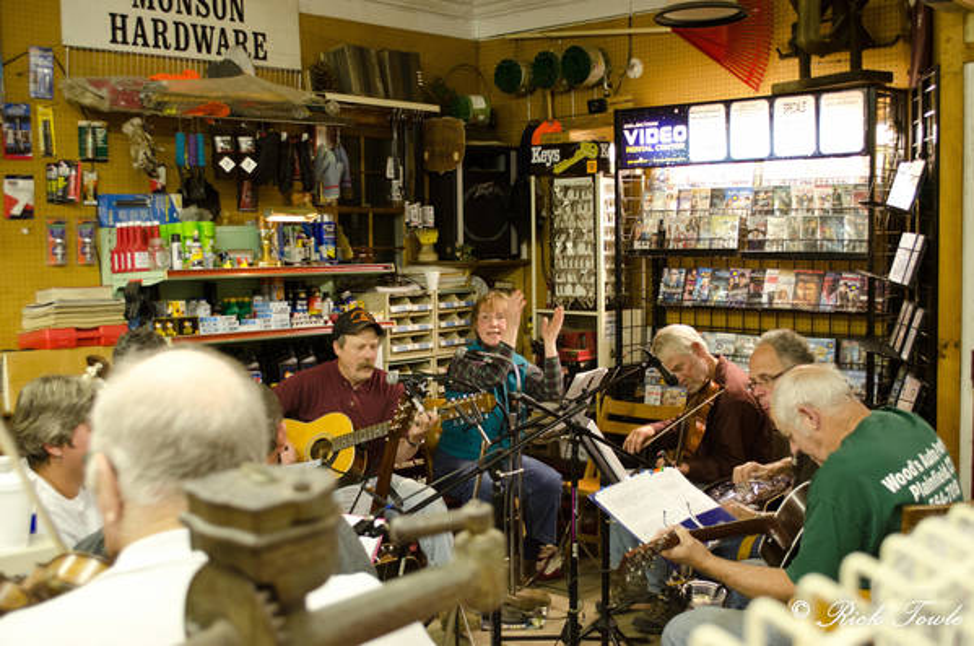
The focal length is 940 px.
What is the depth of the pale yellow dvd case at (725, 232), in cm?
613.7
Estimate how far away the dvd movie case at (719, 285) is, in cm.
638.1
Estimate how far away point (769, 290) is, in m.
6.168
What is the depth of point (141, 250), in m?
5.910
